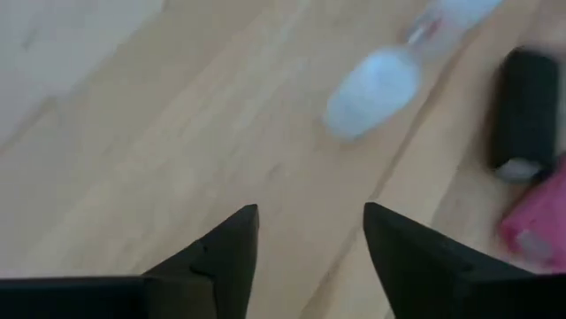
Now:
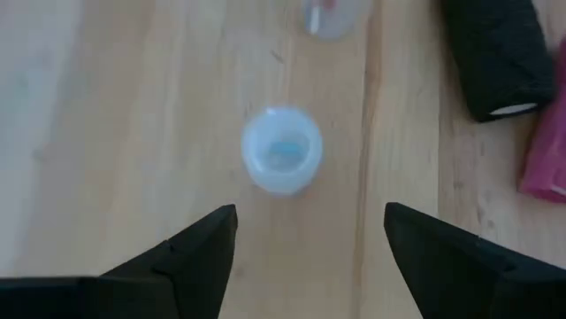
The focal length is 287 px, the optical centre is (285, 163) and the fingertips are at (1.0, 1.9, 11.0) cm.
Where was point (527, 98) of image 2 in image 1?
[537, 157]
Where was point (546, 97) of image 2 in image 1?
[549, 167]
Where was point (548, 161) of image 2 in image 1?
[529, 212]
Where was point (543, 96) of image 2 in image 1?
[547, 162]
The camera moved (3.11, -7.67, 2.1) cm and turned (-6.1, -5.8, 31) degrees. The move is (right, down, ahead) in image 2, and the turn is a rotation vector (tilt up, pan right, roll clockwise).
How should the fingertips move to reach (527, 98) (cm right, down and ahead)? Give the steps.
Match in image 1: (537, 157)
Lens distortion: small
Corrected for the turn = (537, 157) rotated by (6.1, 5.8, -31) degrees = (548, -30)
Parallax in y = -30 - 98 = -128 px
Pixels from centre = -30 - 163 = -193 px
Depth = (focal length × move down - pixels from centre × move ahead) / parallax = (287 × (-7.67) - (-193) × 2.1) / (-128) = (-2201.29 - (-405.3)) / (-128) = -1795.99 / (-128) = 14.0 cm
Right of the camera ≈ 12.0 cm
Down from the camera ≈ -3.2 cm
Offset = (right, down, depth) - fingertips = (12.0, -3.2, 14.0) - (1.0, 1.9, 11.0) = (11.0, -5.1, 3.0) cm
Between the fingers? no
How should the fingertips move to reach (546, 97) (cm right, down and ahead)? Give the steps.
Match in image 1: (549, 167)
Lens distortion: small
Corrected for the turn = (549, 167) rotated by (6.1, 5.8, -31) degrees = (566, -28)
Parallax in y = -28 - 97 = -125 px
Pixels from centre = -28 - 163 = -191 px
Depth = (focal length × move down - pixels from centre × move ahead) / parallax = (287 × (-7.67) - (-191) × 2.1) / (-125) = (-2201.29 - (-401.1)) / (-125) = -1800.19 / (-125) = 14.4 cm
Right of the camera ≈ 13.3 cm
Down from the camera ≈ -3.3 cm
Offset = (right, down, depth) - fingertips = (13.3, -3.3, 14.4) - (1.0, 1.9, 11.0) = (12.3, -5.2, 3.4) cm
Between the fingers? no
